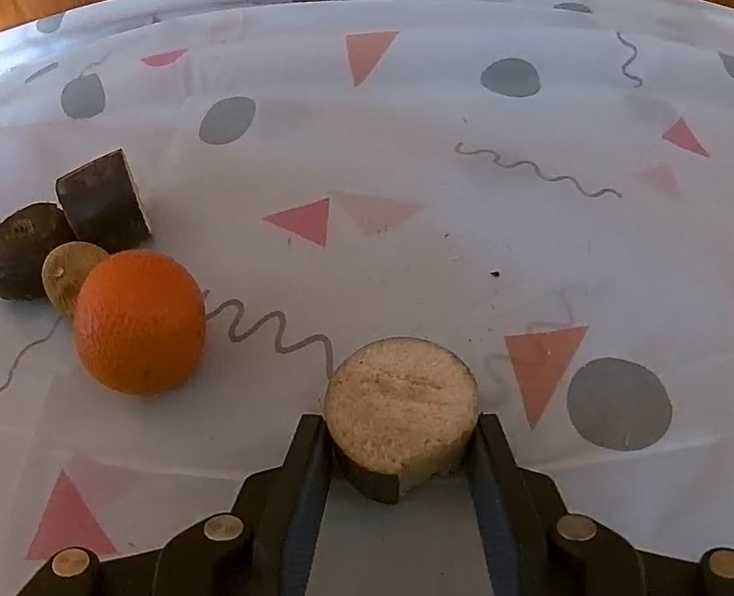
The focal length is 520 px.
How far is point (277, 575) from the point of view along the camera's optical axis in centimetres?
7.0

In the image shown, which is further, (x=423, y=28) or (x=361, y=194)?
(x=423, y=28)

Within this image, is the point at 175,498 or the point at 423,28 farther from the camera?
the point at 423,28

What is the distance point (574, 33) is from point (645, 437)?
19.8 cm

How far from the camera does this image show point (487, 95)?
22.4 centimetres

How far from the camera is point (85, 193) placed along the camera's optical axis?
6.06 inches

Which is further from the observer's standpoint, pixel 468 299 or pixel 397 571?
pixel 468 299

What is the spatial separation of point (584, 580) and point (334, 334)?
0.099 meters

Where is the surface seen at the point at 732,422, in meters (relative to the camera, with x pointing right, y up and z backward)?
(0.101, -0.035, -0.115)

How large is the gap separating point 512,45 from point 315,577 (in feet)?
0.773

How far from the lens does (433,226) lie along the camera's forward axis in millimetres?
173

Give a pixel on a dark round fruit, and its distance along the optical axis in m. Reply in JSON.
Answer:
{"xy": [21, 253], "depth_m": 0.150}

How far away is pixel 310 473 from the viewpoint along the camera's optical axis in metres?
0.096

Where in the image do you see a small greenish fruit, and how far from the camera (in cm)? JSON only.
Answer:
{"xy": [67, 276], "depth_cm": 14.2}

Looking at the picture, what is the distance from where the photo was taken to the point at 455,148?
201mm

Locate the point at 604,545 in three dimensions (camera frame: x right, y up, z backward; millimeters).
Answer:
(37, -39, -69)

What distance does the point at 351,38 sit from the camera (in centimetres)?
22.5

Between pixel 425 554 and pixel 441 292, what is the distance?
0.078 metres

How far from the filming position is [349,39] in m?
0.225
